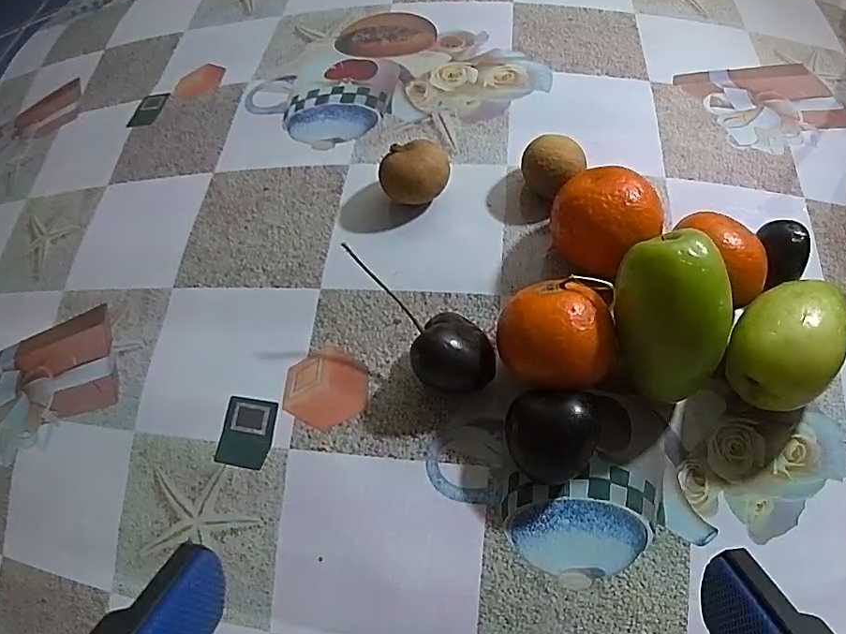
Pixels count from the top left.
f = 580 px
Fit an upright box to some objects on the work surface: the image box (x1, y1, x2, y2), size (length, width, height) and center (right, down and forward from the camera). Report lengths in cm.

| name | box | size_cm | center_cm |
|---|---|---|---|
| green jujube fruit | [614, 229, 734, 404] | [3.9, 3.5, 4.7] | [7.4, 0.3, 16.5] |
| dark cherry | [505, 391, 600, 485] | [2.6, 2.6, 2.2] | [3.9, 3.7, 16.8] |
| dark cherry | [409, 311, 497, 393] | [2.5, 2.3, 2.0] | [1.0, 1.5, 18.3] |

